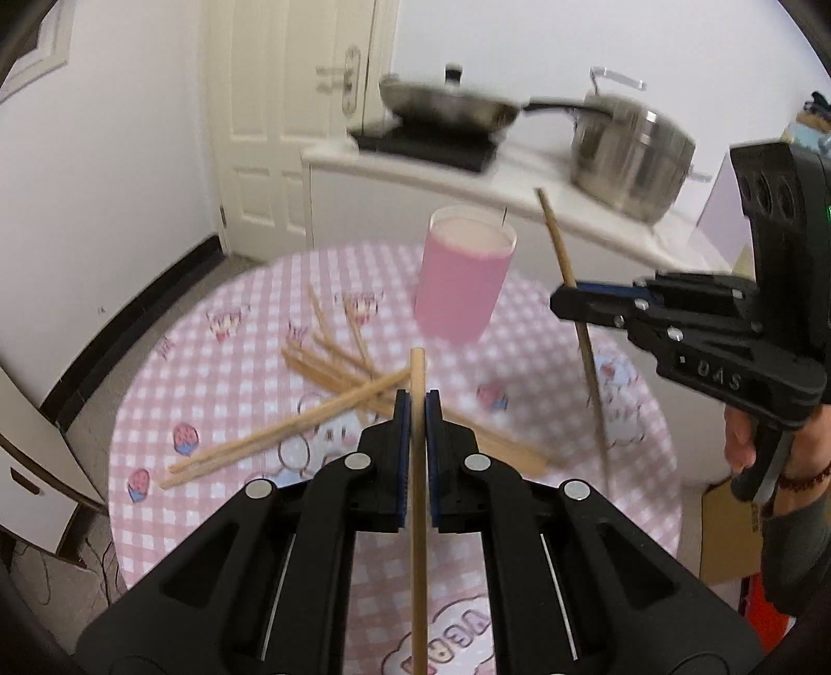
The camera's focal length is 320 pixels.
Width across the pink cup, please. I need it in inches. No need to be exact.
approx. 3 inches
Tell me the distance between the steel pot at (633, 158) and the pale chopstick at (607, 476). I need it in inches. No need to be exact.
approx. 22 inches
Check the length of the pink cup. I need it in inches. No need to be exact.
approx. 5 inches
Where along the depth axis is the pale chopstick at (607, 476), counting from the camera? I need it in inches. No need to be exact.
approx. 9 inches
